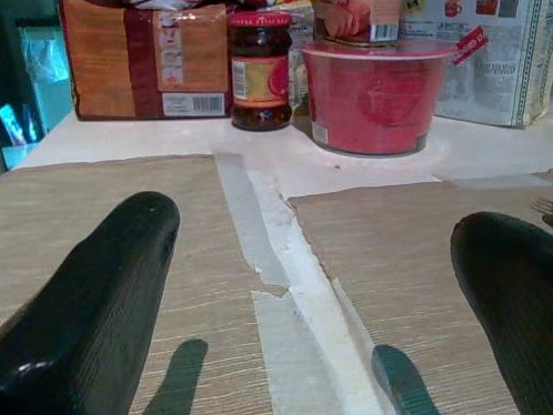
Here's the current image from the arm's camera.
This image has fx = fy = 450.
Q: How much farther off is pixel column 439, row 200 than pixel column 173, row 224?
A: Looks like 7.8 inches.
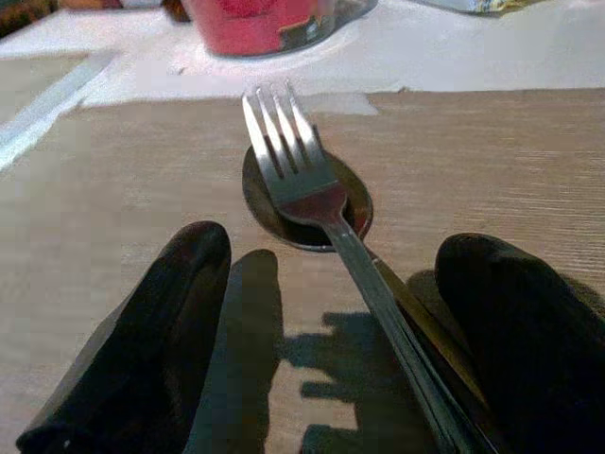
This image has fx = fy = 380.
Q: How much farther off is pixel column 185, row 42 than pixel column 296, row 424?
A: Looks like 8.5 inches.
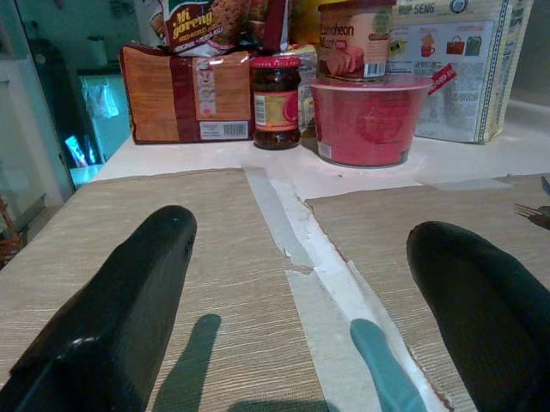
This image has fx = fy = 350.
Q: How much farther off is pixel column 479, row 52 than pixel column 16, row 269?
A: Looks like 6.4 inches.
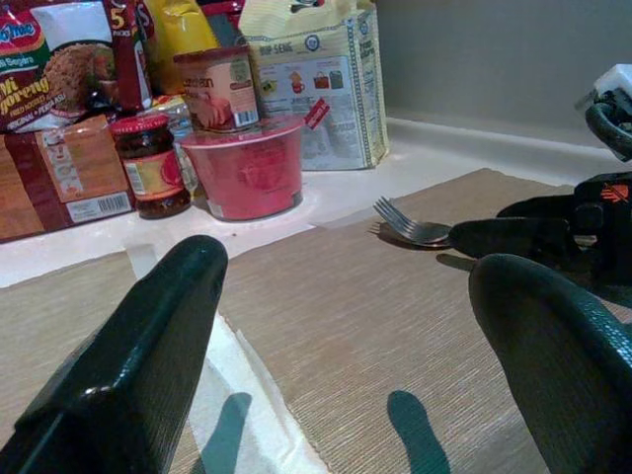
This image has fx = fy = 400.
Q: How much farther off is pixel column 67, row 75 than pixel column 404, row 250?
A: Looks like 3.8 inches.
